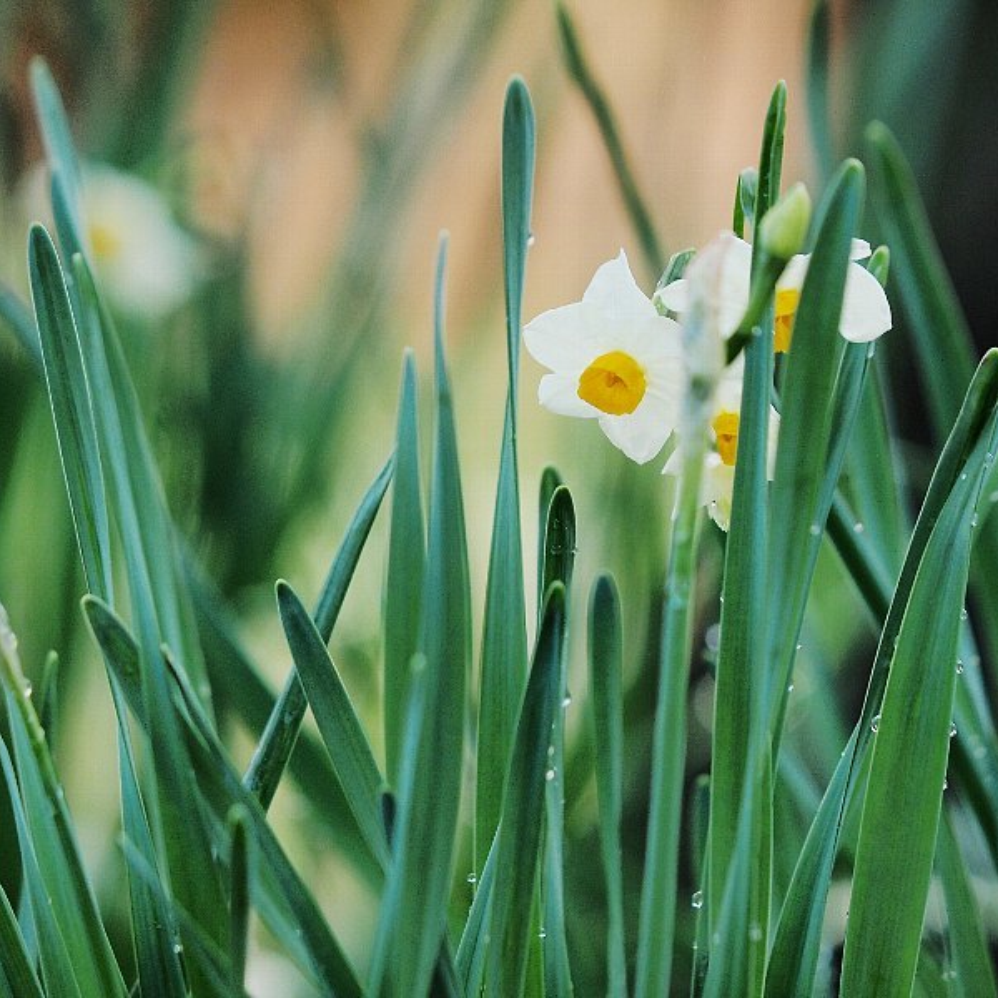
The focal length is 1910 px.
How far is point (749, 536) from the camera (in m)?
0.343
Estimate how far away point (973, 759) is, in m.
0.408
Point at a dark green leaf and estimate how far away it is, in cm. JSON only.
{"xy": [403, 569], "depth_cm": 40.1}
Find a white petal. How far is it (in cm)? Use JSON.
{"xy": [617, 293], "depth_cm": 36.4}
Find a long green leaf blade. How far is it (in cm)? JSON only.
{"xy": [508, 503], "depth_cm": 37.4}
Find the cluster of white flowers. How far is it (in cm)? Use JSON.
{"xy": [667, 356], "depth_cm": 36.2}
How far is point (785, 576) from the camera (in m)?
0.342
